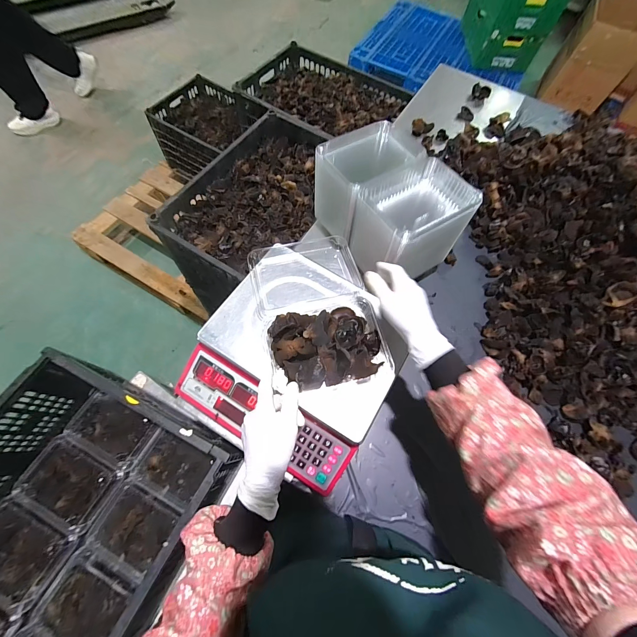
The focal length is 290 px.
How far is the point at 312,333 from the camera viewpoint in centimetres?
39.8

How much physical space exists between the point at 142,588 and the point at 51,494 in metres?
0.353

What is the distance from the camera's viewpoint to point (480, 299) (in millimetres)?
625

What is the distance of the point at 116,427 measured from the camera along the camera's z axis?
63.8cm

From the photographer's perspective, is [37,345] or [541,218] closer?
[541,218]

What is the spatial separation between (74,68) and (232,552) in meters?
2.467

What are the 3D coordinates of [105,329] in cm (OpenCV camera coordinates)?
(-95.1, 5.1, 131.6)

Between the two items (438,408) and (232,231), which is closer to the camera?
(438,408)

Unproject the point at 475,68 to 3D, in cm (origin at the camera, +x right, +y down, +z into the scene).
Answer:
(108.8, -173.7, 204.2)

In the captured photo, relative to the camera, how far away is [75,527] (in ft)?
1.855

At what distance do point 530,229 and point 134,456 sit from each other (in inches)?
38.21

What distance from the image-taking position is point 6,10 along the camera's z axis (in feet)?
4.449

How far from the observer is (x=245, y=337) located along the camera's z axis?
0.455m

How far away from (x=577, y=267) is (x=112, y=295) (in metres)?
1.683

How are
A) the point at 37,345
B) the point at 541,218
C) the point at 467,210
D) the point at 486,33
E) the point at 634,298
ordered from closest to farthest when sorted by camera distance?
1. the point at 467,210
2. the point at 634,298
3. the point at 541,218
4. the point at 37,345
5. the point at 486,33

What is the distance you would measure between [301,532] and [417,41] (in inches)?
116.19

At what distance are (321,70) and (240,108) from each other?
0.369 metres

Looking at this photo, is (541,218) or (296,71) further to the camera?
(296,71)

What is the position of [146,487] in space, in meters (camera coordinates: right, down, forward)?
(-0.353, 0.347, 0.603)

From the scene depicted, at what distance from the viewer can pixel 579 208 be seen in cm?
59.5

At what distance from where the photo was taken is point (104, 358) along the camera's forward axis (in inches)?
50.24

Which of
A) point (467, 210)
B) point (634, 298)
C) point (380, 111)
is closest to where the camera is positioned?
point (467, 210)

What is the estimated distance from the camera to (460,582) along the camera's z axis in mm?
254
